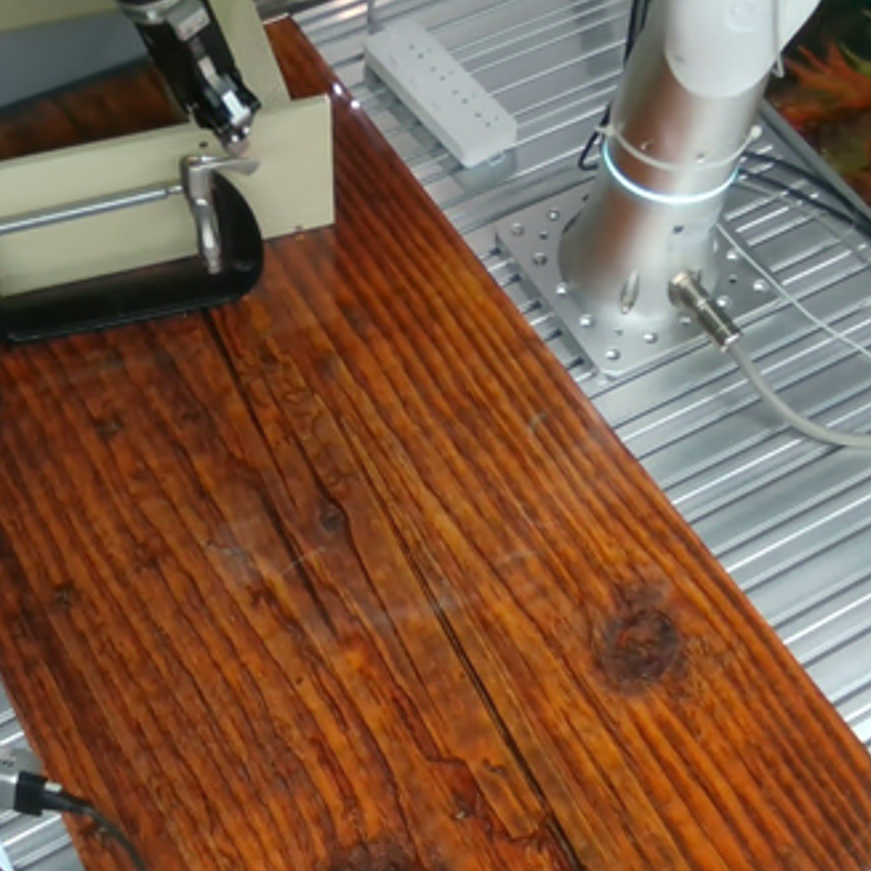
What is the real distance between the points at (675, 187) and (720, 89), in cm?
11.5
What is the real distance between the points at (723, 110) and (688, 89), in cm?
4.0
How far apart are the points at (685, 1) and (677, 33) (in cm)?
3.5
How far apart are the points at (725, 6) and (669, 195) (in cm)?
21.2
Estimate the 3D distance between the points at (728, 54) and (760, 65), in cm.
3.6
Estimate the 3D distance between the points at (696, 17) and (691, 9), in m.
0.008
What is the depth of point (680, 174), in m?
1.077
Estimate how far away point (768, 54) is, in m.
0.966
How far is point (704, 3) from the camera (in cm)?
91.2
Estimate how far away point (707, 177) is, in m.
1.084
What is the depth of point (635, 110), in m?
1.052
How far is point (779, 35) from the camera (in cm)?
94.7
